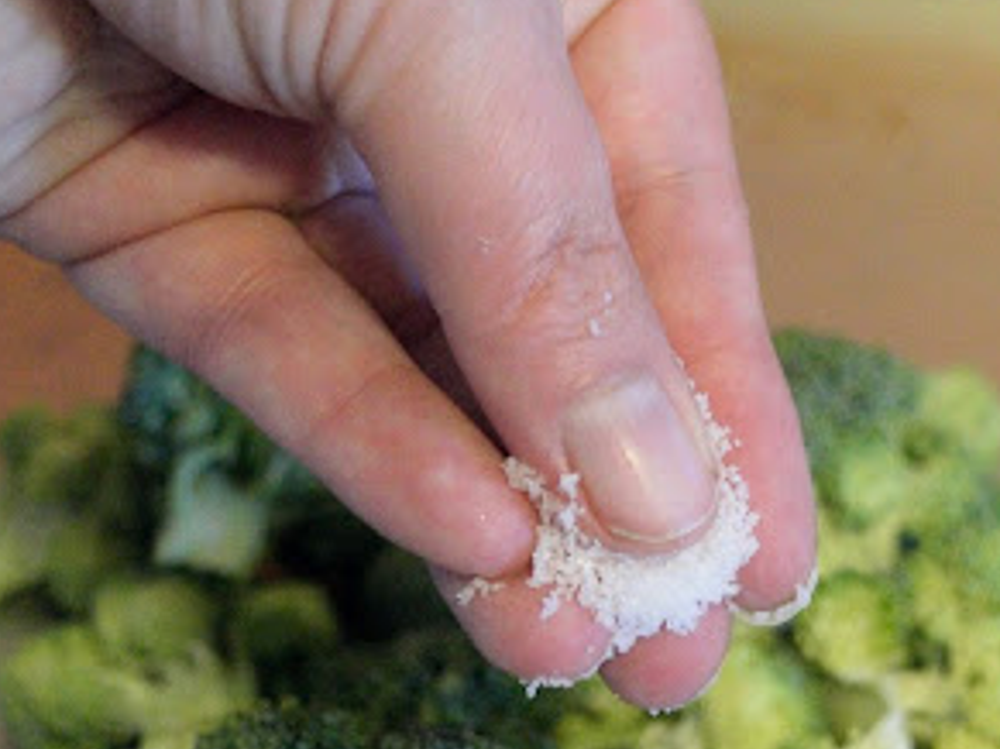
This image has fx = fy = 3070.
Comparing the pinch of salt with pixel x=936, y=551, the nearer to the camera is the pinch of salt.
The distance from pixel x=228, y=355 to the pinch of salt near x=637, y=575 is 6.1 cm.
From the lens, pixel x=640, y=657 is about 34.5 cm away.
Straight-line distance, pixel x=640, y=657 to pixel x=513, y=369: 4.4 cm.
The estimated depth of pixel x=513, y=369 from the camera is 31.4 cm.
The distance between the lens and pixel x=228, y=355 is 35.7 cm.
